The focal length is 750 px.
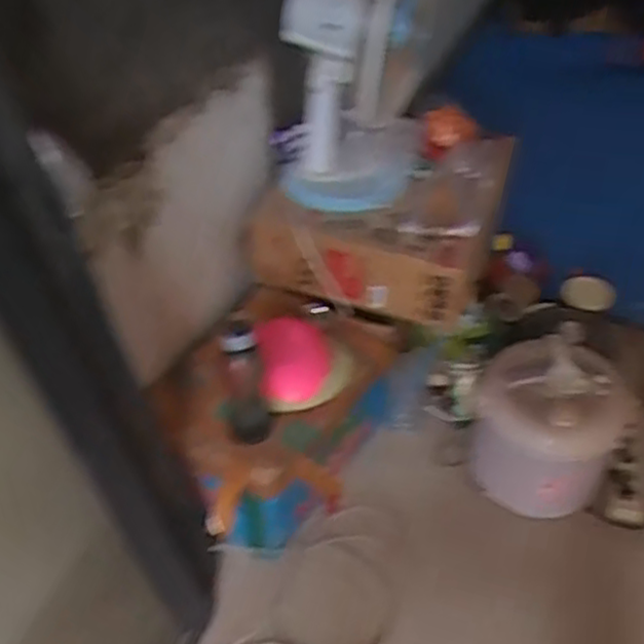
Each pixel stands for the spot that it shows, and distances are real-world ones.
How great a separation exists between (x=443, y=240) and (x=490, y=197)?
15.8 centimetres

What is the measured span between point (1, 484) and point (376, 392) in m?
0.666

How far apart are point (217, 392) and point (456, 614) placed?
55.9 cm

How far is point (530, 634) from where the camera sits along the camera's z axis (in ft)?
4.094

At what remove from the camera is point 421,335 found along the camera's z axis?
143.6 centimetres

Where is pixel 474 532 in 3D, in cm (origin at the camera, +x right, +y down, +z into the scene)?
(27.4, 38.0, 133.5)

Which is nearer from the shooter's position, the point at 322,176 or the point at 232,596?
the point at 232,596

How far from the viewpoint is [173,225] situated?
120.5 cm

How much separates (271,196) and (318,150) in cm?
12.3

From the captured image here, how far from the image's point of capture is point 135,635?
1.113m

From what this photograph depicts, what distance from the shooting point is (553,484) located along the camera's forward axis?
1268 mm

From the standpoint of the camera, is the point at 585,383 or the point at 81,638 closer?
the point at 81,638

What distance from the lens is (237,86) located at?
1251 mm

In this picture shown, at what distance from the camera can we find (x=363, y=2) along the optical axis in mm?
1110

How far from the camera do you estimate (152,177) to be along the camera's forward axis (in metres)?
1.130

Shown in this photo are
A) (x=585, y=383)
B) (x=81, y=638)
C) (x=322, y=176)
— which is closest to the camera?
(x=81, y=638)

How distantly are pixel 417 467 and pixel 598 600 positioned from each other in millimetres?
385

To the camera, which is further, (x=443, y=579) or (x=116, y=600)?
(x=443, y=579)

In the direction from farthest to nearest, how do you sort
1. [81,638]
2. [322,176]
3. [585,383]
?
[322,176], [585,383], [81,638]

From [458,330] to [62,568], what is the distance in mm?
816

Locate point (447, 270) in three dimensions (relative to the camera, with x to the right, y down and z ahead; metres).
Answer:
(0.216, -0.088, 1.286)

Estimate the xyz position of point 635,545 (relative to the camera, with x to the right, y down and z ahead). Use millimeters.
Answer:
(555, 396, 1303)

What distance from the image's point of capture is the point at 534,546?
1.315 m
